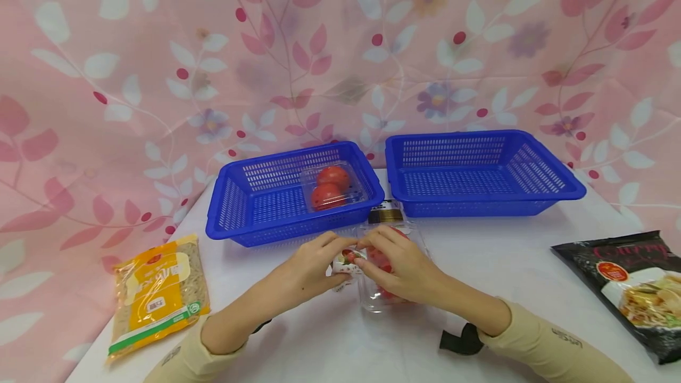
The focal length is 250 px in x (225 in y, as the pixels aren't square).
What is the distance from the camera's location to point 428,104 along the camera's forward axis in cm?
60.1

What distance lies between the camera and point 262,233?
487 millimetres

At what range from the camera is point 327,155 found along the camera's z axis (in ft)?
2.177

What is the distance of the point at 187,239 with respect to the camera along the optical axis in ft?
1.832

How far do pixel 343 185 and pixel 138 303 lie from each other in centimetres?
45.3

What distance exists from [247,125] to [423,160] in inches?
19.09

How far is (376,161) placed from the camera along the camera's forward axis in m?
0.721

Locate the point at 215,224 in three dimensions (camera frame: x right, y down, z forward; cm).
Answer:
(-24.3, 6.9, 47.6)

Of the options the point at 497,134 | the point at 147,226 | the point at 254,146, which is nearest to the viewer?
the point at 147,226

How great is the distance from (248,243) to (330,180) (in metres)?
0.232

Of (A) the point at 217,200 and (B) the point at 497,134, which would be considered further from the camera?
(B) the point at 497,134

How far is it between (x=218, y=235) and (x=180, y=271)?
126 mm

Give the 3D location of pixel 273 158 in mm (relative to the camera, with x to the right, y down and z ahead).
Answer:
(-178, -95, 641)

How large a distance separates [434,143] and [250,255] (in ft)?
1.763

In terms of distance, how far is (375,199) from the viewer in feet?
1.602

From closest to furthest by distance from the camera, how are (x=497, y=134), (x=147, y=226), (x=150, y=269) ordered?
(x=150, y=269) → (x=147, y=226) → (x=497, y=134)

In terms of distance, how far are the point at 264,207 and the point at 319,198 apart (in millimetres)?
190

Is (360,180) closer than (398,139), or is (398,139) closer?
(360,180)

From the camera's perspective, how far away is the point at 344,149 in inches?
25.63

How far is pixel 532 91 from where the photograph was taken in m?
0.567

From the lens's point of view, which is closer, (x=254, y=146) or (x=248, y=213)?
(x=248, y=213)

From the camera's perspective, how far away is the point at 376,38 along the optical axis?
50.1 cm

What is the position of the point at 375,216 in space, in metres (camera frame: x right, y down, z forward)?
(0.075, 0.062, 0.556)
